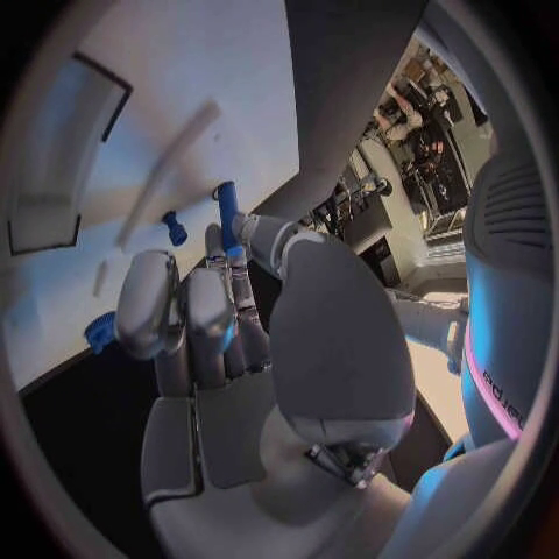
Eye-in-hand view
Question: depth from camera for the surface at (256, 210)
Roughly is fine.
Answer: 24 centimeters

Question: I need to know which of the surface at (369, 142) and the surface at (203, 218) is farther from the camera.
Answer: The surface at (369, 142)

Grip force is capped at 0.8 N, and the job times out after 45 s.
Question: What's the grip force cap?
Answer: The grip force is capped at 0.8 N.

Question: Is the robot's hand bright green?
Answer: No, the hand is grey.

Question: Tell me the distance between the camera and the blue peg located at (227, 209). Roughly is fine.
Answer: 12 centimeters

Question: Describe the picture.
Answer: A fisheye view shows a grey robotic hand with its fingers by a blue cylindrical object at a white tabletop, with other blue pieces nearby and a cluttered room in the background.

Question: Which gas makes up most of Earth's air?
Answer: Nitrogen

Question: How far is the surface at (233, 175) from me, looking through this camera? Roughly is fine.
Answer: 12 centimeters

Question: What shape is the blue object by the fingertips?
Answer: It is a cylinder.

